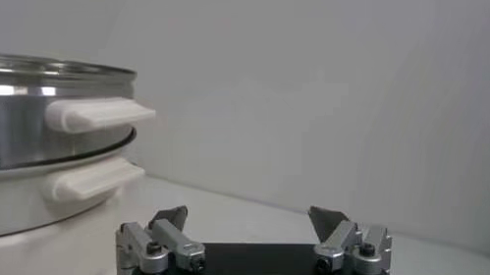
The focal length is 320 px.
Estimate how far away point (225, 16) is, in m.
0.570
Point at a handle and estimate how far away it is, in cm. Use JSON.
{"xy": [75, 116], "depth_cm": 24.3}
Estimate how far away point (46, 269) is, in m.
0.281
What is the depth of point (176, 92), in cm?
61.7
